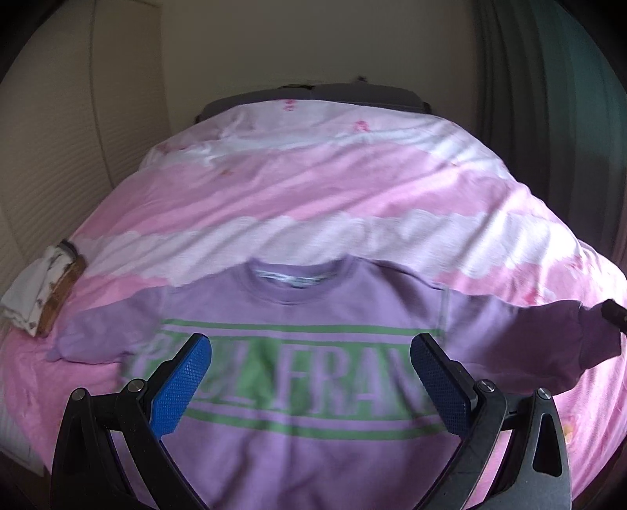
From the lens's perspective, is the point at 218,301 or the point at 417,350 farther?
the point at 218,301

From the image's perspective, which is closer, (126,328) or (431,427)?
(431,427)

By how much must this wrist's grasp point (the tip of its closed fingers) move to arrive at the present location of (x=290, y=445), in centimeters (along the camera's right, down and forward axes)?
(-1.7, 12.2, 3.9)

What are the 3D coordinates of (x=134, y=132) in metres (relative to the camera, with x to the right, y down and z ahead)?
(-1.378, -1.055, 1.295)

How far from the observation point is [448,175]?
0.455 m

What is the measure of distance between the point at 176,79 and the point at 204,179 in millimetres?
1994

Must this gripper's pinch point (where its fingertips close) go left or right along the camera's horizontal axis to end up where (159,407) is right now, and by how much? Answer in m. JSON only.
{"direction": "left", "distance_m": 0.051}

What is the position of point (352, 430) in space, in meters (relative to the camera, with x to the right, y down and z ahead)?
(0.038, 0.146, 0.176)

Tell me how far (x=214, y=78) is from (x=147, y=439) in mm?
2371

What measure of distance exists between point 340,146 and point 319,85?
155.3 centimetres

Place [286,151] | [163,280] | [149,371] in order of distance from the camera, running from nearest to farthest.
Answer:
[149,371] < [163,280] < [286,151]

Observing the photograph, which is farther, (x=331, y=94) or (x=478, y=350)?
(x=331, y=94)

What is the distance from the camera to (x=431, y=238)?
0.332m

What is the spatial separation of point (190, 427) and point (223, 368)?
75mm

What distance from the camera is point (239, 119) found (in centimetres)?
66.0

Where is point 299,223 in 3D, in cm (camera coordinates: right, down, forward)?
(-1.6, -6.7, 37.6)

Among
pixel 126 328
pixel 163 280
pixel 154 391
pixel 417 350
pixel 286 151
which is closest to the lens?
pixel 154 391

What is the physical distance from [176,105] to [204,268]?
2.249 metres

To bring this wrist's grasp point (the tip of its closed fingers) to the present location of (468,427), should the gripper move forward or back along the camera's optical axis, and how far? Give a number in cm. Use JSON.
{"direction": "back", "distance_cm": 7.8}

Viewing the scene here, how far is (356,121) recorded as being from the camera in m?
0.612

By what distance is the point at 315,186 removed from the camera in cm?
46.3

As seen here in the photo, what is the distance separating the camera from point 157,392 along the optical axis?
0.062 m

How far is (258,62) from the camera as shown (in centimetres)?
144.7

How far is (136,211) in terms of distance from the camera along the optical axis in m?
0.477

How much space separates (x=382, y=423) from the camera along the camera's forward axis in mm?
179

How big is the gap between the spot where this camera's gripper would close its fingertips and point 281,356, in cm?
12.6

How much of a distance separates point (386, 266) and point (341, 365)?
14.3cm
